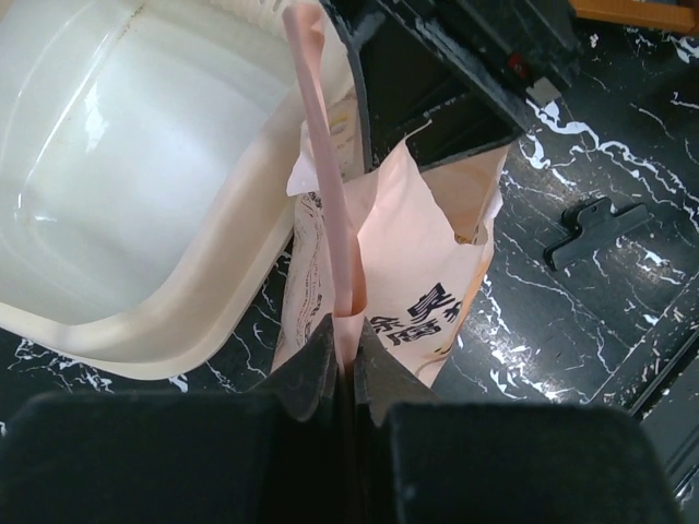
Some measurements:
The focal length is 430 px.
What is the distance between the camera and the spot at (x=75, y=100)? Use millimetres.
401 millimetres
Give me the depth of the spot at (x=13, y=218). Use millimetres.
389 millimetres
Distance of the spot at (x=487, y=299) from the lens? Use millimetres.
388 millimetres
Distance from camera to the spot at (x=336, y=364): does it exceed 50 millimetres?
Yes
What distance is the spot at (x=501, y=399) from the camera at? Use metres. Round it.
0.38 metres
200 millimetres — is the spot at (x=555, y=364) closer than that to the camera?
No
